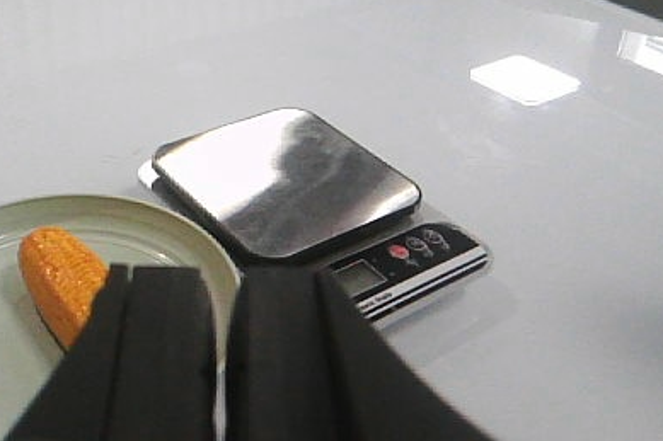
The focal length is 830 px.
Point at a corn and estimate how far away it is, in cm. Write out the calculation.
Pixel: (63, 274)
Endpoints: (35, 303), (90, 249)
Size in pixels = √((90 - 35)² + (303 - 249)²) = 77 px
Actual size ≈ 4.0 cm
Distance from the camera = focal length · actual size / size in pixels = 830 · 4.0 / 77 = 43.1 cm
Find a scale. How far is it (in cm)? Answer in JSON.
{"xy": [276, 181], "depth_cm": 54.0}
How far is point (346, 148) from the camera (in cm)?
57.9
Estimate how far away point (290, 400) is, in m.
0.087
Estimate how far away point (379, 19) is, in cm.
87.4
